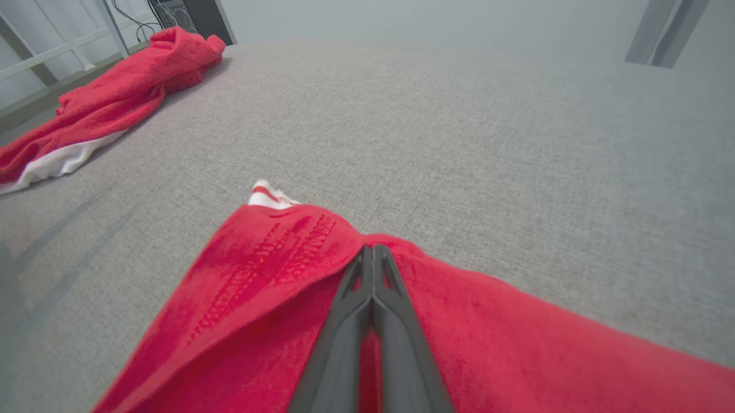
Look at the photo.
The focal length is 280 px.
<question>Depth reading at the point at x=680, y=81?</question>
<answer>~0.170 m</answer>
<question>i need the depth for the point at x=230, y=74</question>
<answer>~0.308 m</answer>
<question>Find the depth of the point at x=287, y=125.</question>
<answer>~0.203 m</answer>
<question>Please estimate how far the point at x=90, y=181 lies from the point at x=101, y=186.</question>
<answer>~0.022 m</answer>
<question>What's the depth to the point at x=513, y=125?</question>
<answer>~0.159 m</answer>
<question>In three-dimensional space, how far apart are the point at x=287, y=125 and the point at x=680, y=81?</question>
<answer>~0.262 m</answer>
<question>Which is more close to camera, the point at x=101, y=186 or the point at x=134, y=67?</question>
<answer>the point at x=101, y=186</answer>
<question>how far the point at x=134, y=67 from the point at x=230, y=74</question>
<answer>~0.088 m</answer>
